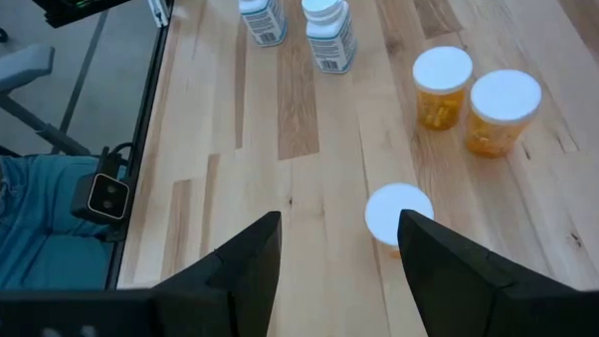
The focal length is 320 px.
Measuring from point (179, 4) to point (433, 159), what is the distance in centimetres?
49.6

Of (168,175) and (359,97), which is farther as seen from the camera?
(168,175)

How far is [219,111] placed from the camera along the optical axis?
0.411 metres

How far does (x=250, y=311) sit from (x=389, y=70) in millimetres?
334

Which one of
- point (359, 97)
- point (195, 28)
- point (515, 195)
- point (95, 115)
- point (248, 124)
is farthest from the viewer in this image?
point (95, 115)

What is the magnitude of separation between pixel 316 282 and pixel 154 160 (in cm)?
25.8

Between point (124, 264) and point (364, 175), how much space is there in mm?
274

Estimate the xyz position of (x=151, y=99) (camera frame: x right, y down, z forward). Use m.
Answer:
(-0.208, -0.097, 0.465)

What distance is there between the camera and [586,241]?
0.229 metres

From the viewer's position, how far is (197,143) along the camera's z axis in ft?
1.309

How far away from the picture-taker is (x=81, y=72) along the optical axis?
167.6 cm

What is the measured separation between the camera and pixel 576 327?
0.136ft

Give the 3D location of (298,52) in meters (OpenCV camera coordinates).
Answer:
(-0.001, -0.148, 0.413)

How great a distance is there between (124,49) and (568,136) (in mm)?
615

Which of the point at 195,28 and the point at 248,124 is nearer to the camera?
the point at 248,124

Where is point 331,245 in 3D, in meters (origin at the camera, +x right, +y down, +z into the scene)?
(0.029, 0.069, 0.291)

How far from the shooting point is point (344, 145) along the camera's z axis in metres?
0.331

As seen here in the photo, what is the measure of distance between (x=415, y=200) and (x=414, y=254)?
5.33 inches

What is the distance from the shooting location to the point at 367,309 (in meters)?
0.259

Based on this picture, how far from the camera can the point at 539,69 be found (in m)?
0.298

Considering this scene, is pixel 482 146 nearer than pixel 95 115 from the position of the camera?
Yes

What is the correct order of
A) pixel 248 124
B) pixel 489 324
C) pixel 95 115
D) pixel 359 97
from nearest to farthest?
pixel 489 324 → pixel 359 97 → pixel 248 124 → pixel 95 115

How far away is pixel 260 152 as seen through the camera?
36.2cm
